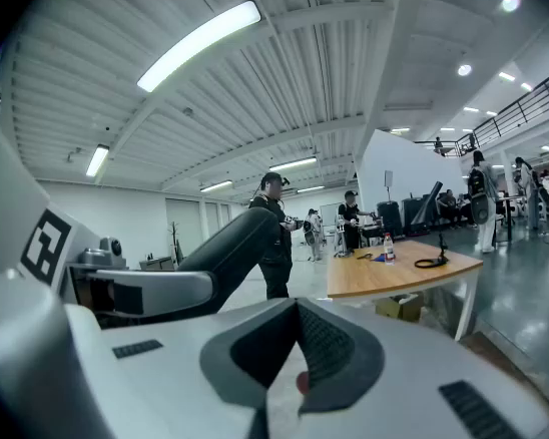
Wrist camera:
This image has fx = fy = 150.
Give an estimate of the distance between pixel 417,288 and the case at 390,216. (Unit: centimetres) approximately 356.6 cm
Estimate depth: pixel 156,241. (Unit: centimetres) approximately 401.2 cm
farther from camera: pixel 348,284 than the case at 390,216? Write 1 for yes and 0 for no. 0
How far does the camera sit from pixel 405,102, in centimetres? approximately 255.5 cm
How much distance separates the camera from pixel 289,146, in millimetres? approximately 3403 mm
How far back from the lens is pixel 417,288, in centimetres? approximately 52.4 cm
